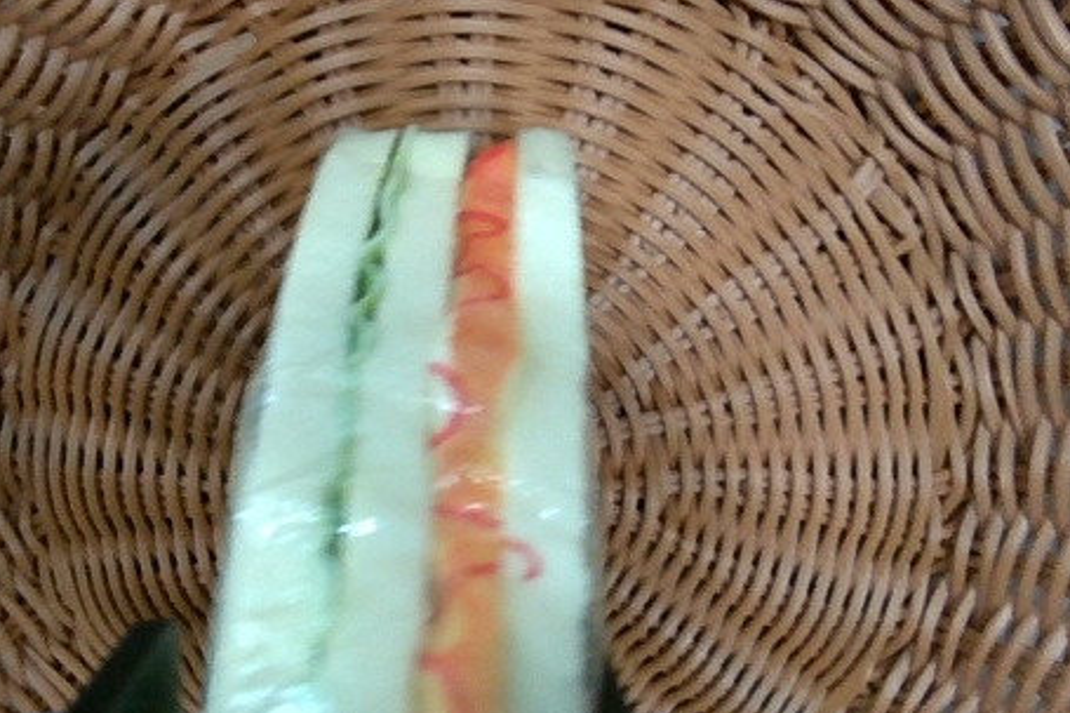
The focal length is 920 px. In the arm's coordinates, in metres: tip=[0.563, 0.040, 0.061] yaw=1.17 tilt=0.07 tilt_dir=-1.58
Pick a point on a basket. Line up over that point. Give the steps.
Basket: pixel (852, 41)
Spot straight below the gripper: (371, 657)
Error right in the image ≈ 0.092 m
Error up in the image ≈ 0.110 m
Image right, in the arm's axes = (cos(yaw), sin(yaw)) = (cos(1.17), sin(1.17)) = (0.390, 0.921)
Image up, in the arm's axes = (-sin(yaw), cos(yaw)) = (-0.921, 0.390)
Move = error right × image right + error up × image up = 0.092 × (0.390, 0.921) + 0.110 × (-0.921, 0.390) = (-0.065, 0.128) m
New position = tip + move = (0.563, 0.040) + (-0.065, 0.128) = (0.498, 0.168) m
Distance to move = √((-0.065)² + 0.128²) = 0.144 m
Already lined up (within 0.02 m)? 0.144 ≥ 0.02, so no
